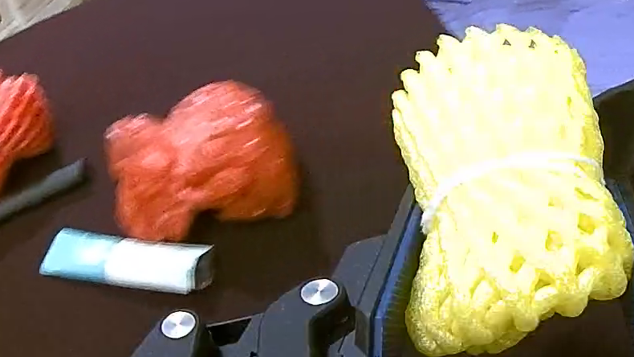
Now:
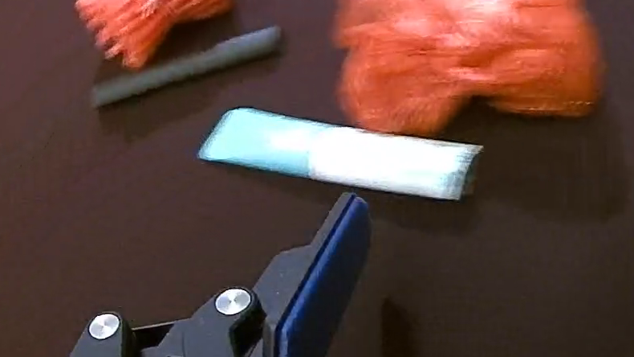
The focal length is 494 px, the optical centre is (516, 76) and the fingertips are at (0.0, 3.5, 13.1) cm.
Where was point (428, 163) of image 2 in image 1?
[175, 264]
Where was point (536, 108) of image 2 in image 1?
[249, 212]
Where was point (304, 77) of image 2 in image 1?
[104, 200]
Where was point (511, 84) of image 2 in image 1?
[220, 197]
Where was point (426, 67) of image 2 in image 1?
[166, 190]
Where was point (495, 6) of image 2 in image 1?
[199, 138]
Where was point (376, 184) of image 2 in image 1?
[146, 283]
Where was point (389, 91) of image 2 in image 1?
[147, 211]
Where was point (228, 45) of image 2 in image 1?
[52, 177]
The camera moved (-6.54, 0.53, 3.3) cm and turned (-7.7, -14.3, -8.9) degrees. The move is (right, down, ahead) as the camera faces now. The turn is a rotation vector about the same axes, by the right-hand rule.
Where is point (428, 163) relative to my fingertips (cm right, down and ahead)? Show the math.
Match in image 1: (175, 264)
Lens distortion: too large to triangulate
Estimated depth ≈ 13.3 cm
Right of the camera = (x - centre x) * depth / focal length = (428 - 516) * 13.3 / 494 = -2.4 cm
Down from the camera = (y - centre y) * depth / focal length = (163 - 76) * 13.3 / 494 = 2.3 cm
From the fingertips = (right, down, depth) - fingertips = (-2.4, 2.3, 13.3) - (0.0, 3.5, 13.1) = (-2.4, -1.2, 0.2) cm
Between the fingers? maybe
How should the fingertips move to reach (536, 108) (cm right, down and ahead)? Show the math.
Match in image 1: (249, 212)
Lens distortion: too large to triangulate
Estimated depth ≈ 14.4 cm
Right of the camera = (x - centre x) * depth / focal length = (536 - 516) * 14.4 / 494 = 0.6 cm
Down from the camera = (y - centre y) * depth / focal length = (108 - 76) * 14.4 / 494 = 0.9 cm
From the fingertips = (right, down, depth) - fingertips = (0.6, 0.9, 14.4) - (0.0, 3.5, 13.1) = (0.6, -2.6, 1.3) cm
Between the fingers? no
